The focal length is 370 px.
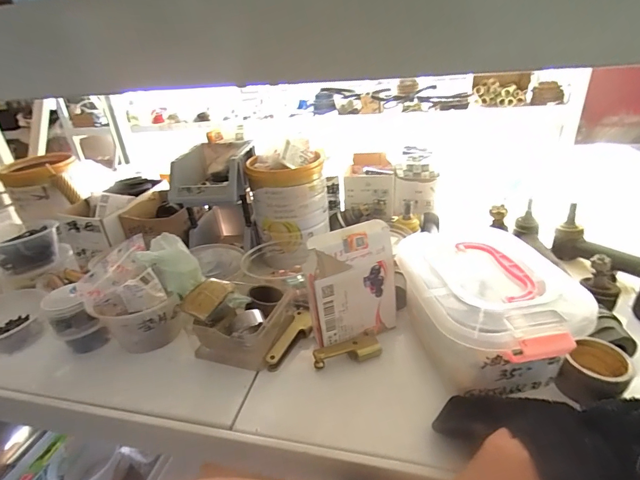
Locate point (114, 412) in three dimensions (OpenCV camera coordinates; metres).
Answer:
(-0.218, 0.183, 0.393)

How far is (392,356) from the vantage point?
445 mm

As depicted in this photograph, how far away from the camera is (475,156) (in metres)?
1.825

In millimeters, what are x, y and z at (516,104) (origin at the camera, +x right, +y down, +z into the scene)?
(870, -598, 1640)

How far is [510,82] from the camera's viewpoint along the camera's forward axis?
169.5cm

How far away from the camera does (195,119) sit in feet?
6.952

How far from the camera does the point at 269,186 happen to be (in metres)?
0.565

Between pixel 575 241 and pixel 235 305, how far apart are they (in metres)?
0.510

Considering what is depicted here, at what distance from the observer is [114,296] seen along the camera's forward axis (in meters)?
0.456

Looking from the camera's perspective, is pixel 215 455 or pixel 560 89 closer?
pixel 215 455

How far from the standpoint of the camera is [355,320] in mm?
452

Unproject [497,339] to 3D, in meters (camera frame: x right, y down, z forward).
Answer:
(0.150, 0.084, 0.314)

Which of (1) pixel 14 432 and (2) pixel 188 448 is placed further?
(1) pixel 14 432

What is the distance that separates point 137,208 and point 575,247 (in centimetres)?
72.2

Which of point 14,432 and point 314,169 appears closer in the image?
point 314,169

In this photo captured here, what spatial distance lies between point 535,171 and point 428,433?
1.717 meters

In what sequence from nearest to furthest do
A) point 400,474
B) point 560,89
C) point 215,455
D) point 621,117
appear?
point 400,474
point 215,455
point 560,89
point 621,117

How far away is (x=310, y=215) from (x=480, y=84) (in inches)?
59.36

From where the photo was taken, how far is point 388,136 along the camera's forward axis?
1.941 m

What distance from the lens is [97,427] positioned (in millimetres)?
400

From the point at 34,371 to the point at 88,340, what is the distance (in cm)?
6.8

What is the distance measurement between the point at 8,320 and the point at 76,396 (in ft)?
0.700

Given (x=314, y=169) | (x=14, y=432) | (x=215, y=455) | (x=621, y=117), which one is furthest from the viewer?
(x=621, y=117)
